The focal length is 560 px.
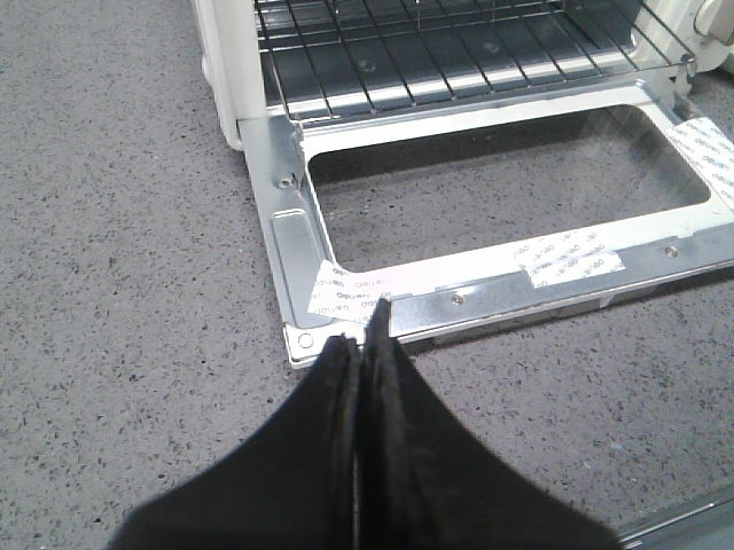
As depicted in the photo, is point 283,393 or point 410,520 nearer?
point 410,520

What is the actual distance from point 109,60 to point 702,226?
1.413ft

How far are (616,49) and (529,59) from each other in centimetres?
6.1

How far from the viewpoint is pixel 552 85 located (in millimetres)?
374

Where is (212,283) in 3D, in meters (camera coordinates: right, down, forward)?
(-0.086, 0.019, 0.313)

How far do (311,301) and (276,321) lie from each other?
0.04 metres

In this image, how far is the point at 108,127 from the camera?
0.39 metres

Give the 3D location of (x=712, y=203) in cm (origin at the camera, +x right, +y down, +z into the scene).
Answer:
(19.4, -2.6, 32.0)

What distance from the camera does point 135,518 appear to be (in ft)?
0.18

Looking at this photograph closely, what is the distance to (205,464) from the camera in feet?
0.82

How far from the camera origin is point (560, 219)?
0.35 meters

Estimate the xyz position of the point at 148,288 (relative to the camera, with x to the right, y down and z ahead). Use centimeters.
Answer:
(-12.0, 2.1, 31.0)

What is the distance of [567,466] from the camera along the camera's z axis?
25.7cm

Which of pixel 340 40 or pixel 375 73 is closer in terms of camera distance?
pixel 375 73

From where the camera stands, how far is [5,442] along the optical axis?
254 millimetres

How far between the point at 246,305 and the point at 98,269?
0.287 ft

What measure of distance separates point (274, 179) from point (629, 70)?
256mm

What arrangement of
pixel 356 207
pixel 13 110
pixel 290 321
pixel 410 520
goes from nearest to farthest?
pixel 410 520
pixel 290 321
pixel 356 207
pixel 13 110

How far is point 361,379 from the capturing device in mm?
116

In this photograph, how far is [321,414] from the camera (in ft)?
0.28

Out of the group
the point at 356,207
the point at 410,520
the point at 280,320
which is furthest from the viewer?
the point at 356,207

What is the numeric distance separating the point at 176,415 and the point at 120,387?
0.03m

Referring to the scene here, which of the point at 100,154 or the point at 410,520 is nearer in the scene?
the point at 410,520
